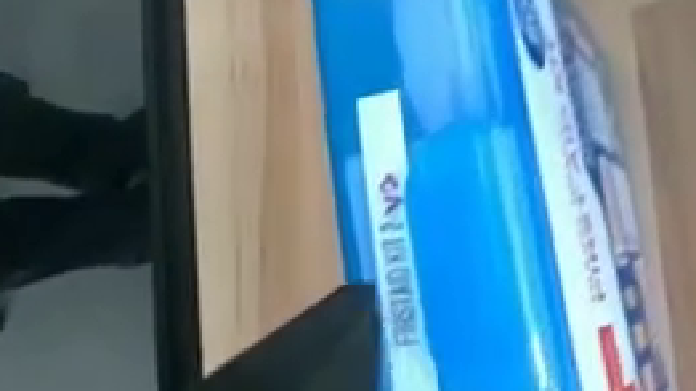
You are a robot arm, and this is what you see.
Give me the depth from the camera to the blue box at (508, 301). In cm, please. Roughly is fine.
16 cm
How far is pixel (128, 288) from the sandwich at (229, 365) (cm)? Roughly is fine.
I'd need a view that shows the sandwich, and this one doesn't.
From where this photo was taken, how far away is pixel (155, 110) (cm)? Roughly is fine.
38 cm
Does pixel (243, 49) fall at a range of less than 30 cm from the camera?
no
